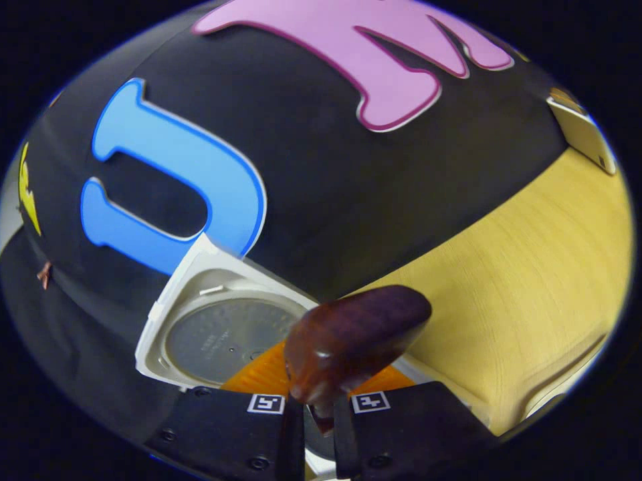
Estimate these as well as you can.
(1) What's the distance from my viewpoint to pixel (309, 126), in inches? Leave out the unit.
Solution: 7.3
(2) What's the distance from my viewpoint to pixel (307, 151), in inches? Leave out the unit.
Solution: 8.1
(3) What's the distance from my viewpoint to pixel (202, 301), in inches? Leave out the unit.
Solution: 6.6
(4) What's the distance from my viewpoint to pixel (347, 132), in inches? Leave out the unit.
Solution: 7.8
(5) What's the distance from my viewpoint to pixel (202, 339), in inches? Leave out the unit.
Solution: 6.9
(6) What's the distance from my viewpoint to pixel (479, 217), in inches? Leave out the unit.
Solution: 14.3
